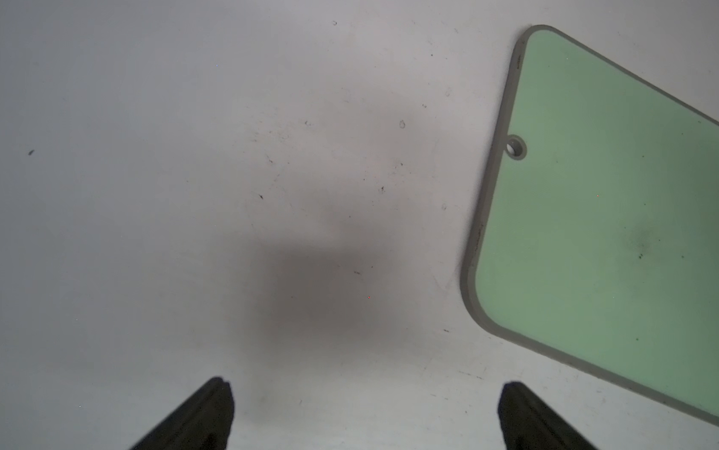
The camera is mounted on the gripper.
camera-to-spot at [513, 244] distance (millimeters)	180
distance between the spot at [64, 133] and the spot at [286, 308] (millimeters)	146
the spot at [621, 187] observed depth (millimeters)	206
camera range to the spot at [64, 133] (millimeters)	160
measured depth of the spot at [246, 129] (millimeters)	177
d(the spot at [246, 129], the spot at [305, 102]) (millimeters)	40
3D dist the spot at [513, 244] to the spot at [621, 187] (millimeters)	107
